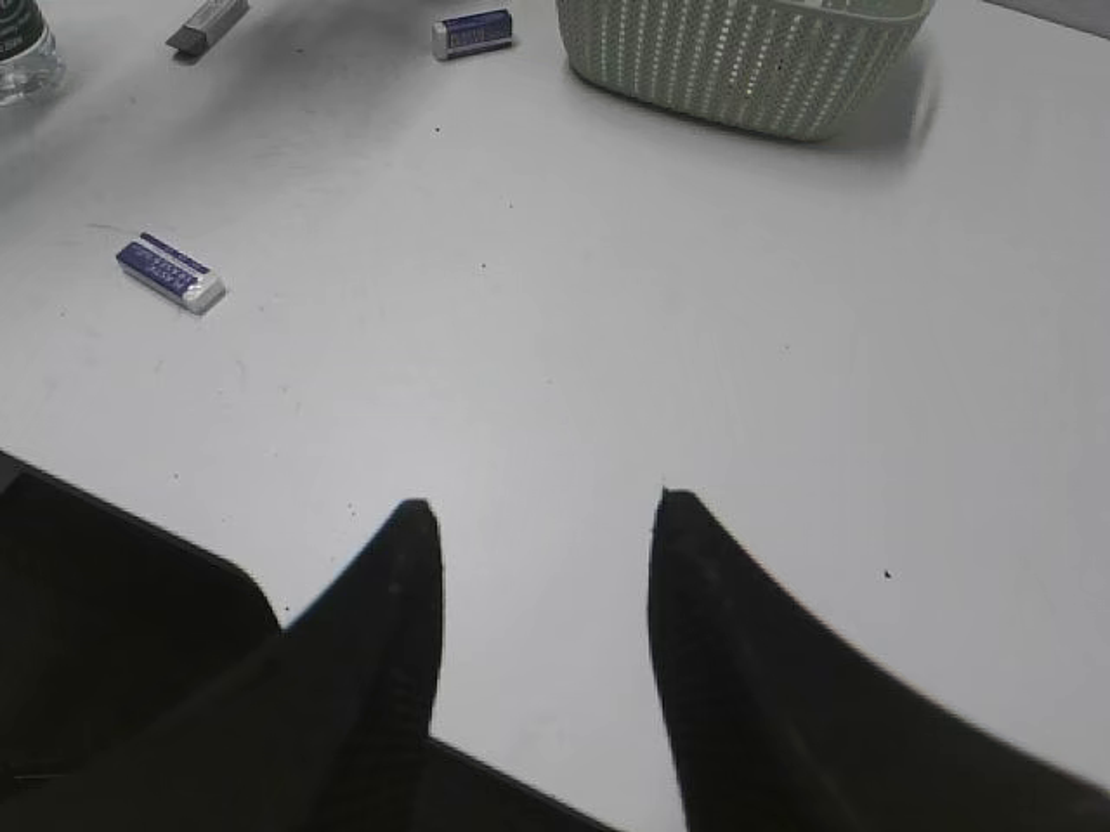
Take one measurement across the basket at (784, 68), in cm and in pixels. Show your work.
Physical size ~ 17.5 cm
Edge pixels: (574, 70), (887, 70)
Apparent size = 887 - 574 = 313 px
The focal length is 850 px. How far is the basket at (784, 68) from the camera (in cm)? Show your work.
Depth = focal length * physical size / apparent size = 850 * 17.5 / 313 = 47.5 cm
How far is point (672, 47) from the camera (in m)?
0.465
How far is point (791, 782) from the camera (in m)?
0.063
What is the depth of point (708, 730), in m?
0.091
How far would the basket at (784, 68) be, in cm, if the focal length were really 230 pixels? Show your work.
Depth = focal length * physical size / apparent size = 230 * 17.5 / 313 = 12.9 cm
